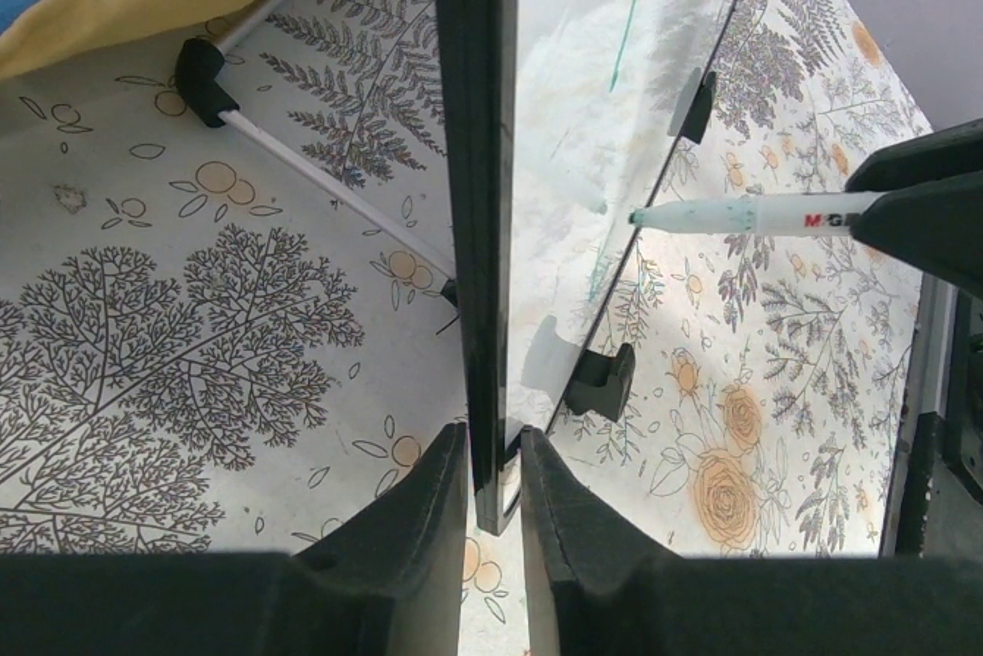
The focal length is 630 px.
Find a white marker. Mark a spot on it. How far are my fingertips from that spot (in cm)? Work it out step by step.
Where the fingertips would meet: at (495, 439), depth ≈ 14.9 cm
White marker: at (793, 213), depth ≈ 14.8 cm
Forward = object depth - fingertip depth = 14.8 - 14.9 = -0.1 cm
Right of the fingertips ≈ 7.0 cm
Down from the fingertips ≈ -5.3 cm
Straight-line distance = sqrt(forward^2 + right^2 + down^2) = sqrt((-0.1)^2 + 7.0^2 + (-5.3)^2) = 8.8 cm
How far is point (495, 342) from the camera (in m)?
0.09
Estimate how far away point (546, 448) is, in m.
0.12
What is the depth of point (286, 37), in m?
0.21
